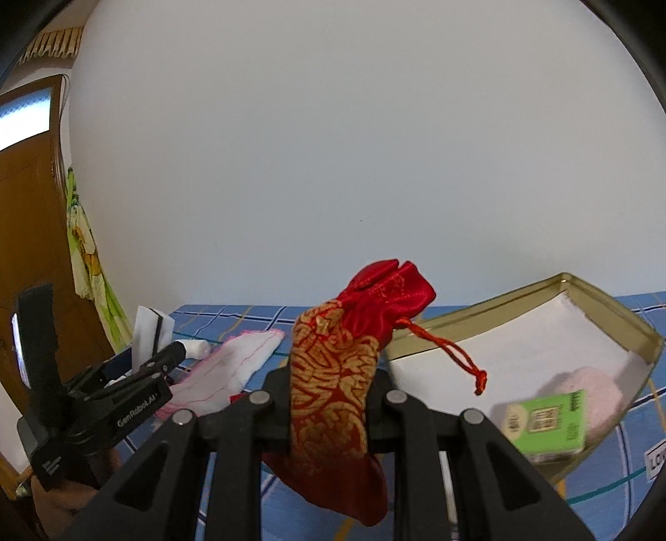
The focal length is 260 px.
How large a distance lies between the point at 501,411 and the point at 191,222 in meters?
0.579

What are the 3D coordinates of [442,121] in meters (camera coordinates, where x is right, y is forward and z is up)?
(0.150, 0.254, 0.211)

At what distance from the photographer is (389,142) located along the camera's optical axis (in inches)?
11.52

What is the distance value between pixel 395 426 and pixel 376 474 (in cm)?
2.0

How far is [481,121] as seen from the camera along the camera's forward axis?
9.15 inches

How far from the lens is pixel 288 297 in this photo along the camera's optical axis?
47.0 cm

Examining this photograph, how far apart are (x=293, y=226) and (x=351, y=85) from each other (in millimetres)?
238

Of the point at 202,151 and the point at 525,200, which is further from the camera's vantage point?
the point at 202,151

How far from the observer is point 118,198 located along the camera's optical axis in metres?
0.515

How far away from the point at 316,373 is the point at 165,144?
0.564 metres

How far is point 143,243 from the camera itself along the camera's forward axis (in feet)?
1.815

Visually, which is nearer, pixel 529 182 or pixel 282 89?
pixel 529 182

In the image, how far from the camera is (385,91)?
0.845 ft

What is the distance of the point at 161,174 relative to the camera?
435mm

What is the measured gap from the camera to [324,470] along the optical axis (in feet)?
0.218

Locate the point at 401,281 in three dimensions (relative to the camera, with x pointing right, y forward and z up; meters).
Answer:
(0.034, 0.111, 0.002)

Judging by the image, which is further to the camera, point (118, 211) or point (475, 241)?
point (118, 211)

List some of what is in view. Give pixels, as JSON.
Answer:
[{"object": "green packet", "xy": [545, 425]}]
